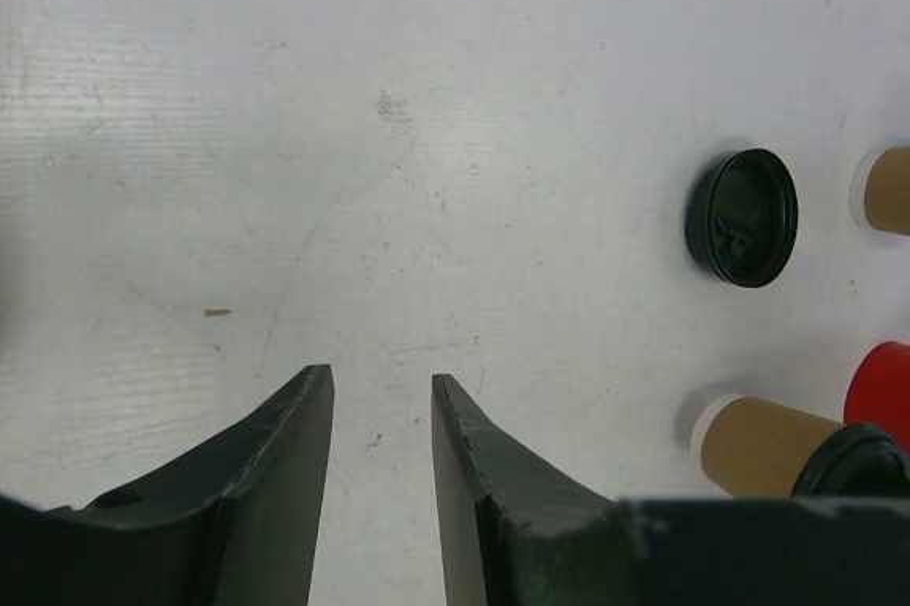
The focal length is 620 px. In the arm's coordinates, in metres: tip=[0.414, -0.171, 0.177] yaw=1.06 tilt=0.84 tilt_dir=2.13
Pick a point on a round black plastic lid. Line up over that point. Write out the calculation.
Round black plastic lid: pixel (743, 206)
Where the gripper would land: (233, 294)
Gap right in the image ≈ 0.341 m
Gap up in the image ≈ 0.041 m
Image right, in the arm's axes = (cos(yaw), sin(yaw)) = (cos(1.06), sin(1.06)) = (0.489, 0.872)
Image up, in the arm's axes = (-sin(yaw), cos(yaw)) = (-0.872, 0.489)
Move = gap right · image right + gap up · image up = 0.341 · (0.489, 0.872) + 0.041 · (-0.872, 0.489) = (0.131, 0.317) m
Target = tip + move = (0.414, -0.171) + (0.131, 0.317) = (0.545, 0.146) m
Distance to move = √(0.131² + 0.317²) = 0.343 m
Lined up before moving (within 0.02 m)? 0.343 ≥ 0.02, so no
